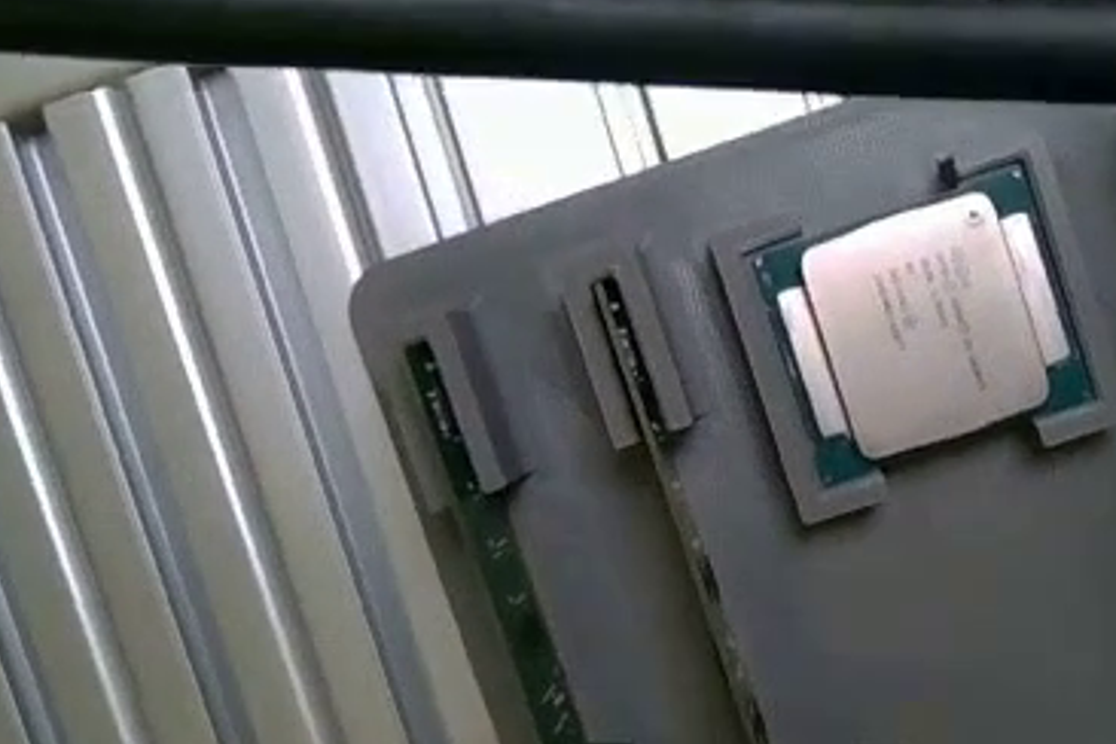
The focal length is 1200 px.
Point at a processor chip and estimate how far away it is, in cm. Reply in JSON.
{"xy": [922, 318], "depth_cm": 22.1}
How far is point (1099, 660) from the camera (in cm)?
23.9
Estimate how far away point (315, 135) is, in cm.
24.6
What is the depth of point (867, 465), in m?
0.23
